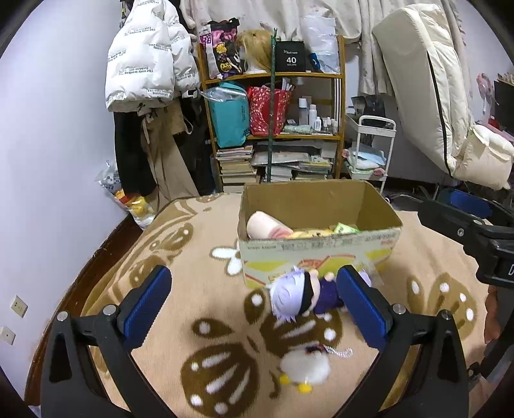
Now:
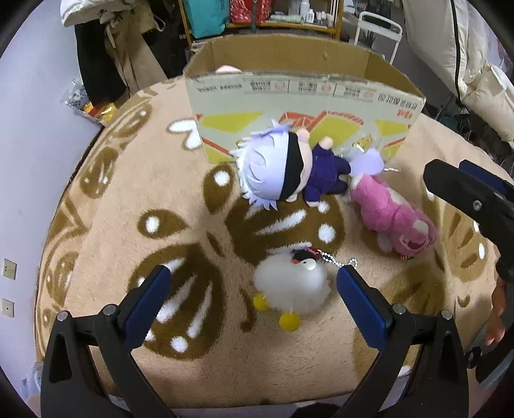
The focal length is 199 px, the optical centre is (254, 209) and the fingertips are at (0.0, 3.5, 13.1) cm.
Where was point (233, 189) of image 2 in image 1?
[264, 308]
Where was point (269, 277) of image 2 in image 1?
[291, 364]
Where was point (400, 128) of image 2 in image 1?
[385, 252]
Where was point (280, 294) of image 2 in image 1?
[298, 373]
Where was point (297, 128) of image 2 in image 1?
[310, 268]
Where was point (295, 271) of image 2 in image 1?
[308, 359]
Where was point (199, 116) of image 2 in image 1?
[245, 262]
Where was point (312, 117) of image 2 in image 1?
[320, 260]
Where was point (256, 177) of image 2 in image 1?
[282, 303]
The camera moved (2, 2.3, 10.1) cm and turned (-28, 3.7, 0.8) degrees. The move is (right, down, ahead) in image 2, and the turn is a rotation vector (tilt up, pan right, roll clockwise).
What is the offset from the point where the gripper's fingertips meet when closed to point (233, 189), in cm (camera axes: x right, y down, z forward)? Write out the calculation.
Same point in image 1: (264, 308)
Lens distortion: too large to triangulate
Depth ≈ 20.9 cm
Right of the camera = (x - centre x) * depth / focal length = (233 - 254) * 20.9 / 199 = -2.2 cm
Down from the camera = (y - centre y) * depth / focal length = (189 - 209) * 20.9 / 199 = -2.1 cm
Offset = (right, down, depth) - fingertips = (-2.2, -2.1, 20.9) - (0.0, 3.5, 13.1) = (-2.2, -5.6, 7.8) cm
Is that point where the fingertips would close? no
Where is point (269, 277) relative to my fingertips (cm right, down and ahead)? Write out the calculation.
Same point in image 1: (291, 364)
Lens distortion: too large to triangulate
Depth ≈ 14.1 cm
Right of the camera ≈ 1.2 cm
Down from the camera ≈ 5.1 cm
Offset = (right, down, depth) - fingertips = (1.2, 5.1, 14.1) - (0.0, 3.5, 13.1) = (1.2, 1.6, 1.0) cm
Is that point where the fingertips would close? maybe
